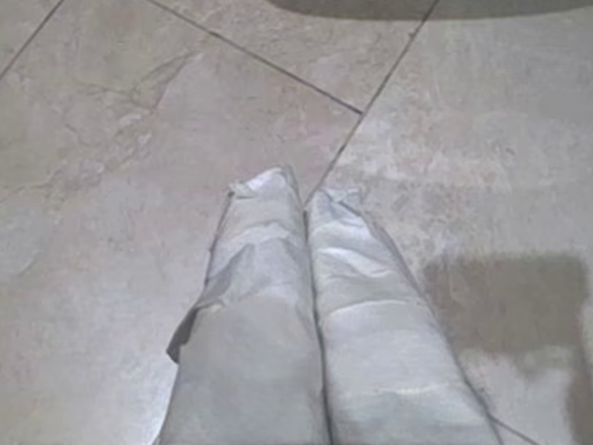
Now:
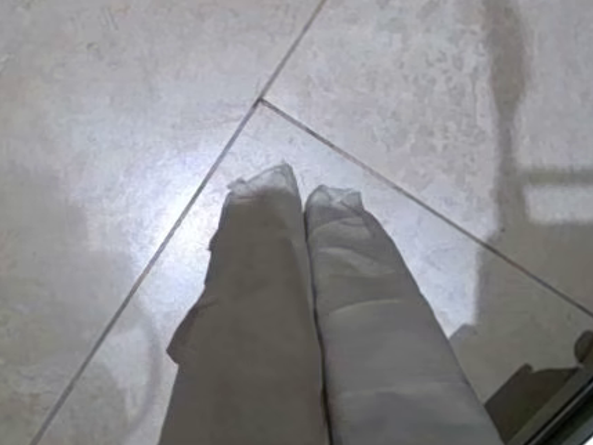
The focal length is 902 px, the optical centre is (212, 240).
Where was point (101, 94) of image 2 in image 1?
[119, 280]
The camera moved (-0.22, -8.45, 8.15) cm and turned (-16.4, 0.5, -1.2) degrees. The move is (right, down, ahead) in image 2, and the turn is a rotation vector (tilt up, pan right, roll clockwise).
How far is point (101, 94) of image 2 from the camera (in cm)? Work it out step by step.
In image 1: (119, 280)
Lens distortion: small
With the camera's turn undone = (119, 280) rotated by (16.4, -0.5, 1.2) degrees = (110, 15)
Disparity in y = 15 - 94 = -79 px
Pixels from centre = 15 - 240 = -225 px
Depth = (focal length · move down - pixels from centre · move ahead) / disparity = (902 · (-8.45) - (-225) · 8.15) / (-79) = (-7621.9 - (-1833.75)) / (-79) = -5788.15 / (-79) = 73.3 cm
